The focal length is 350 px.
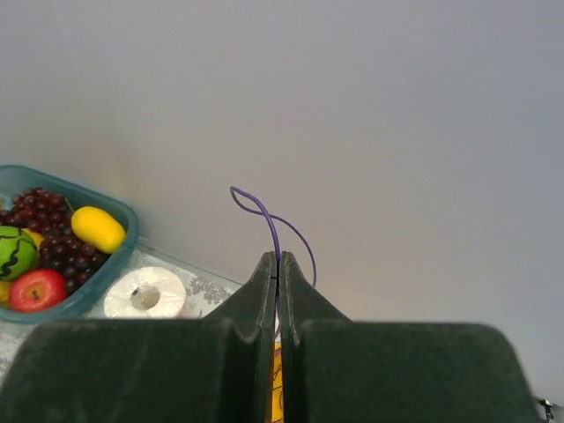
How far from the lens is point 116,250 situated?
22.16 inches

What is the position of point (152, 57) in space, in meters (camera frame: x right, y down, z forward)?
(-0.153, -0.187, 0.407)

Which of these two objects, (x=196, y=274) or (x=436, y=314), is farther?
(x=196, y=274)

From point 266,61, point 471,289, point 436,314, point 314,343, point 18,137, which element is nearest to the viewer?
point 314,343

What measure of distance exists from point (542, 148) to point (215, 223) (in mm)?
440

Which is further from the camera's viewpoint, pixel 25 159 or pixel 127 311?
pixel 25 159

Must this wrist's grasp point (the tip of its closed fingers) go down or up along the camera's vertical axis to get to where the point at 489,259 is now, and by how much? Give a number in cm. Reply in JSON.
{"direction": "down", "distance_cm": 3.5}

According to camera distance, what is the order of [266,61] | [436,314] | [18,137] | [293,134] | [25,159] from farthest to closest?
1. [25,159]
2. [18,137]
3. [436,314]
4. [293,134]
5. [266,61]

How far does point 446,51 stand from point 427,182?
13.8cm

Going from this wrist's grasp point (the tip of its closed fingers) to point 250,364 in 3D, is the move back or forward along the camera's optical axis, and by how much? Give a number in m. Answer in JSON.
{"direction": "back", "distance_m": 0.102}

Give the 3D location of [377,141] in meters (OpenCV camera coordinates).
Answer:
(0.103, -0.080, 0.373)

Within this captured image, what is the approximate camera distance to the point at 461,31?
11.08 inches

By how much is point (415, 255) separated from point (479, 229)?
0.088 metres

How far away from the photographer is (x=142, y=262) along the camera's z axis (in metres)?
0.648

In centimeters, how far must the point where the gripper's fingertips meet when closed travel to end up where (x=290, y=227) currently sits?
36.5

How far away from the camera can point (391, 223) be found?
438mm

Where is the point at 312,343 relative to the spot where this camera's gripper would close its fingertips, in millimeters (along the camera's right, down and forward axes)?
(4, -6, -115)

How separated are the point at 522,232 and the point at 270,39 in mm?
340

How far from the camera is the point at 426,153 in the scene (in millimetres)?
361

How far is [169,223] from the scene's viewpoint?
0.619m

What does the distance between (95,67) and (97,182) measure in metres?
0.237

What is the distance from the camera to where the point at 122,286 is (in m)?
0.491

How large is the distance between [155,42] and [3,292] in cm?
44.3

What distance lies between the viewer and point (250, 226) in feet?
1.788

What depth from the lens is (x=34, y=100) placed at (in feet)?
1.753

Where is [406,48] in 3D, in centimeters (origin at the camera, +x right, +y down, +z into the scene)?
(11.0, -14.8, 30.4)

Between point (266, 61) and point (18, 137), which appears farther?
point (18, 137)
